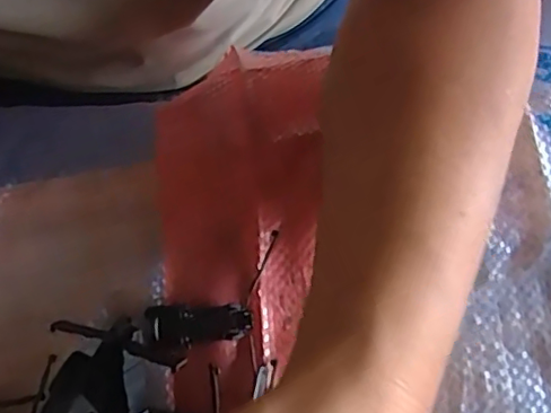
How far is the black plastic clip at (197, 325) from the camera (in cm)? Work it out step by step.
Edge pixels: (145, 325), (252, 325)
True size ≈ 4.9 cm
Size in the image = 252 - 145 = 107 px
Focal length ≈ 630 px
Distance = focal length × true size / size in the image = 630 × 4.9 / 107 = 28.9 cm
